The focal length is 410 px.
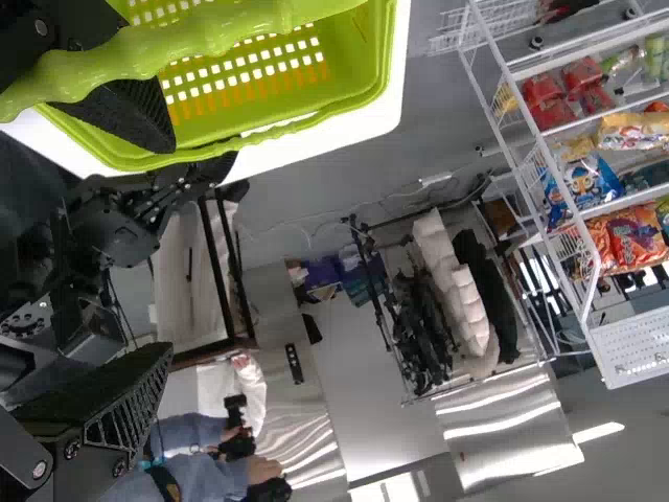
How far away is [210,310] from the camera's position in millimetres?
2199

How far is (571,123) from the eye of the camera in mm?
1270

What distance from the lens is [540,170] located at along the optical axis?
54.12 inches

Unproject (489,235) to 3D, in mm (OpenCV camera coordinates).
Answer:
(1457, -105, 3830)

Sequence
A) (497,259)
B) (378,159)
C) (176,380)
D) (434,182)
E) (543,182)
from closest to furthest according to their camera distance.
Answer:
(543,182)
(176,380)
(378,159)
(434,182)
(497,259)

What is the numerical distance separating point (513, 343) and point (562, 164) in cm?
203.6

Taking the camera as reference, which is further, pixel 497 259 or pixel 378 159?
pixel 497 259

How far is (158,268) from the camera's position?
2.33 m

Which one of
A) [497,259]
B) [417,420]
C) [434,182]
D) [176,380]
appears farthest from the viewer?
[417,420]

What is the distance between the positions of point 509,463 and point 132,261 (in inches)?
151.31

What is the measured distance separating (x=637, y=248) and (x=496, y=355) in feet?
6.22

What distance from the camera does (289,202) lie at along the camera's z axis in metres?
2.89

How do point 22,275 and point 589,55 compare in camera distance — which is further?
point 589,55

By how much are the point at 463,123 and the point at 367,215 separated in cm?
119.6

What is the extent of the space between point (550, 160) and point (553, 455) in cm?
313.1

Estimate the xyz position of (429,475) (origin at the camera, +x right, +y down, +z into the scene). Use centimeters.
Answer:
(81.0, 194.1, 346.2)

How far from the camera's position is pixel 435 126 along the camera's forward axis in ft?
8.13

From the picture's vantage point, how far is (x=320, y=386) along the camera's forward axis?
3743mm

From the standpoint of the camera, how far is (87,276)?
1.265 ft

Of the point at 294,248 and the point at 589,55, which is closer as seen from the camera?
the point at 589,55

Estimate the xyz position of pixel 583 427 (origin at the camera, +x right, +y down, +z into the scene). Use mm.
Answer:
(3041, 2193, 4940)

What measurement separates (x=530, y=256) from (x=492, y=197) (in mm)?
1036

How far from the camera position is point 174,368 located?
5.442 ft
